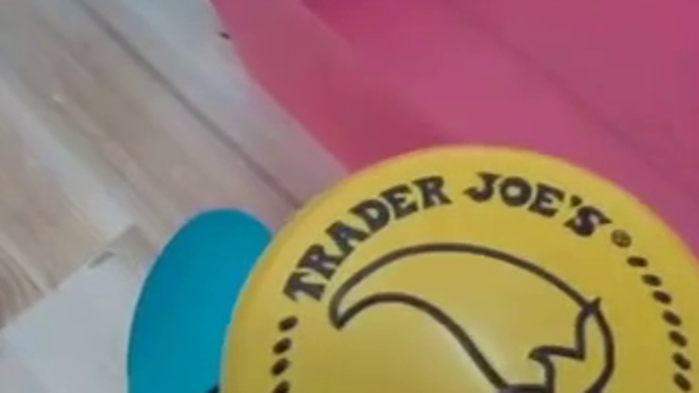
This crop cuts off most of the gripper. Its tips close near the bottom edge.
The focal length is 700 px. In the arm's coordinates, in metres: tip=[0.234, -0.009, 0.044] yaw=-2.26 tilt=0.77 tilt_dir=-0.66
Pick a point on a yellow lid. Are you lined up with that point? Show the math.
Yellow lid: pixel (484, 383)
Spot straight below the gripper: (468, 387)
Offset right in the picture ≈ -0.002 m
Offset up in the picture ≈ -0.010 m
Picture right, in the arm's axes = (cos(yaw), sin(yaw)) = (cos(-2.26), sin(-2.26)) = (-0.636, -0.772)
Picture up, in the arm's axes = (-sin(yaw), cos(yaw)) = (0.772, -0.636)
Move = offset right × picture right + offset up × picture up = -0.002 × (-0.636, -0.772) + (-0.010) × (0.772, -0.636) = (-0.006, 0.008) m
Goal = tip + move = (0.234, -0.009) + (-0.006, 0.008) = (0.228, -0.001) m
Length of the move = √((-0.006)² + 0.008²) = 0.010 m
Lined up (within 0.02 m)? 0.010 < 0.02, so yes
